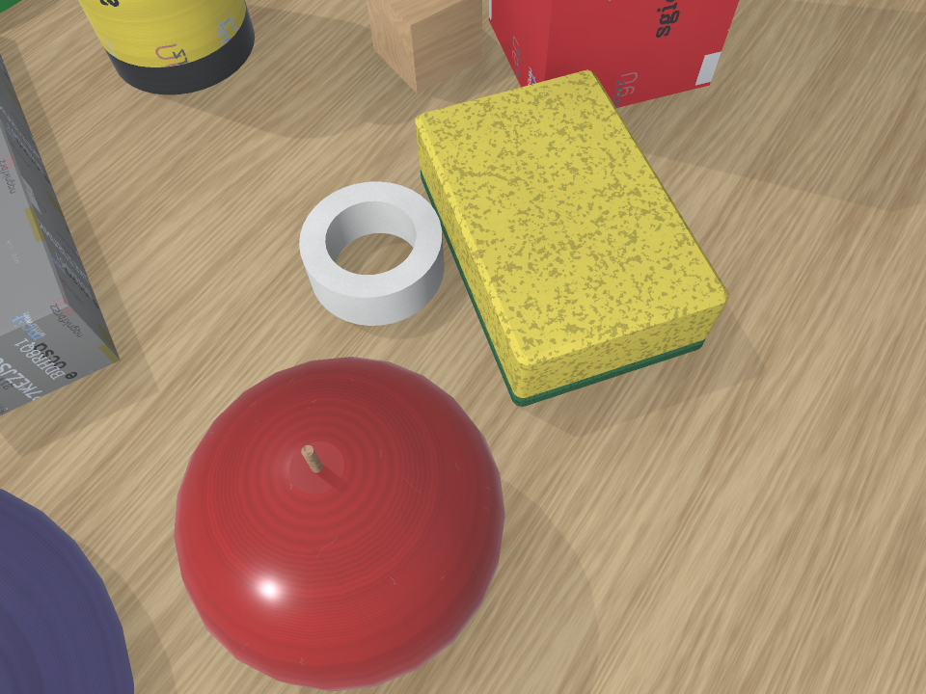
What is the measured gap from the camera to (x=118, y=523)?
0.23 meters

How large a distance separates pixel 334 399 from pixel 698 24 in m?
0.21

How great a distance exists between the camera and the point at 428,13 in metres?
0.29

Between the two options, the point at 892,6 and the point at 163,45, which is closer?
the point at 163,45

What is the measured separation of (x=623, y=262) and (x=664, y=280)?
14 millimetres

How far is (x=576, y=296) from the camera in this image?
23.1 cm

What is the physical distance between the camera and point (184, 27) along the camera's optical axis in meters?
0.30

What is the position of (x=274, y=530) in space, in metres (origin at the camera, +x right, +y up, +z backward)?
(-0.040, -0.039, -0.157)

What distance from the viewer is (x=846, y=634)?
215 mm

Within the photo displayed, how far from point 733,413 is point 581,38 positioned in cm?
14.7

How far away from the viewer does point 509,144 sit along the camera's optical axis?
26.1 cm

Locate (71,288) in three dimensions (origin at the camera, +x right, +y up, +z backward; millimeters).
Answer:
(-128, 19, -243)

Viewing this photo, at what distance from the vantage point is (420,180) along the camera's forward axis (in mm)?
298

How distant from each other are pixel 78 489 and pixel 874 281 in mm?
284

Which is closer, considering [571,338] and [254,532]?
[254,532]

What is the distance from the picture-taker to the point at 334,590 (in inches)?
6.10

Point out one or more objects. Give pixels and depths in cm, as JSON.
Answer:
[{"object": "sponge", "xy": [564, 237], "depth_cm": 24.2}]

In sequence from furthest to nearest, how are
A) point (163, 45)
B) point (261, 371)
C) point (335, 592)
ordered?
point (163, 45) → point (261, 371) → point (335, 592)
